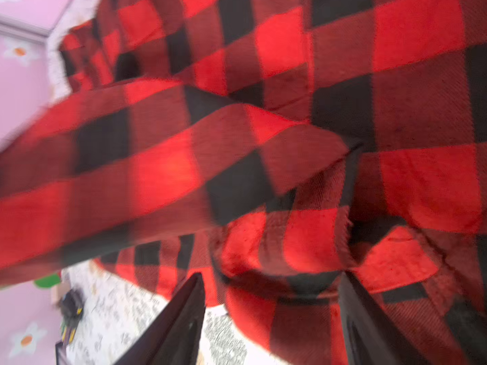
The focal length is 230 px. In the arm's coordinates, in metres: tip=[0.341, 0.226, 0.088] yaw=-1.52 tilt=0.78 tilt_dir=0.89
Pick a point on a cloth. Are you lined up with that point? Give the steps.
Cloth: pixel (313, 118)
Going straight down, the gripper lands at: (306, 259)
Gap right in the picture ≈ -0.008 m (measured in the arm's xy plane; from this camera angle, the point appears right of the landing spot)
Gap up in the picture ≈ 0.075 m
Picture right, in the arm's axes = (cos(yaw), sin(yaw)) = (cos(-1.52), sin(-1.52)) = (0.051, -0.999)
Picture up, in the arm's axes = (-sin(yaw), cos(yaw)) = (0.999, 0.051)
Move = gap right * picture right + gap up * picture up = -0.008 * (0.051, -0.999) + 0.075 * (0.999, 0.051) = (0.075, 0.012) m
Goal = tip + move = (0.341, 0.226) + (0.075, 0.012) = (0.416, 0.238) m
Distance to move = sqrt(0.075^2 + 0.012^2) = 0.076 m
Lined up (within 0.02 m)? 0.076 >= 0.02, so no
